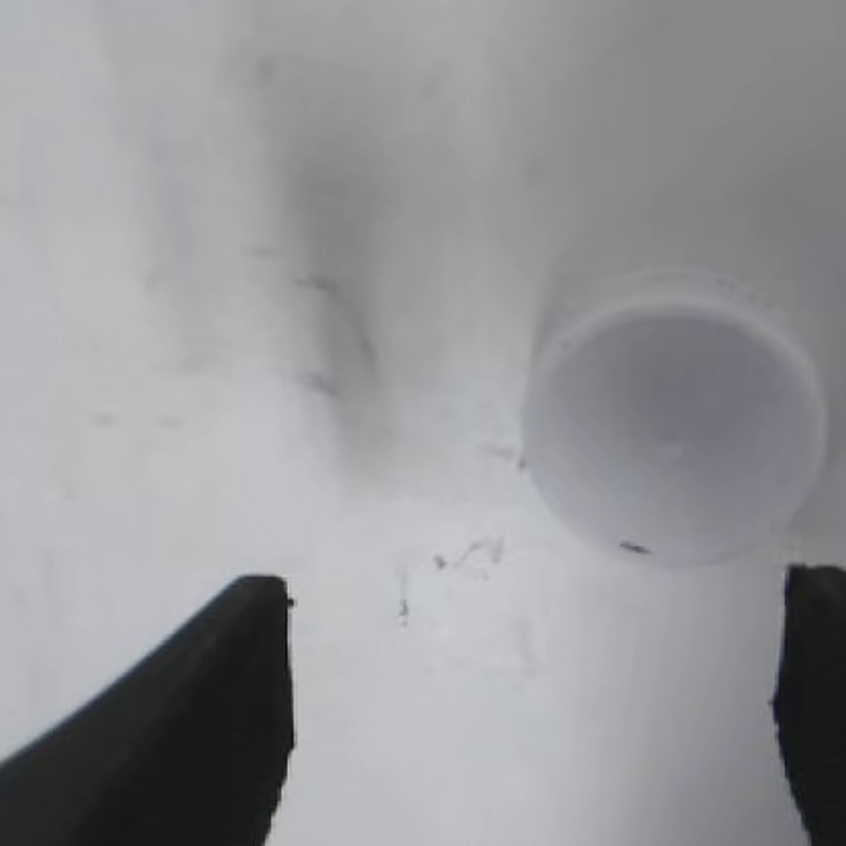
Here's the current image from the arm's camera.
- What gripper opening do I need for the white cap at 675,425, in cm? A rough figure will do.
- 4 cm
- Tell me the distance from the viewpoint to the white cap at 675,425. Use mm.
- 128 mm
